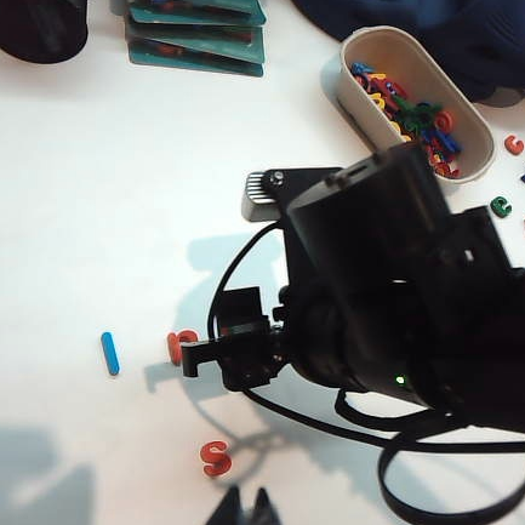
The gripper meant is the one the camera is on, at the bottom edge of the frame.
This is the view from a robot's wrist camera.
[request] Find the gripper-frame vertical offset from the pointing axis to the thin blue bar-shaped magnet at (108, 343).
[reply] down by 14.9 centimetres
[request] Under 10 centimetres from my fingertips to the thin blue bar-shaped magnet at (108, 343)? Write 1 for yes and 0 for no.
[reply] 0
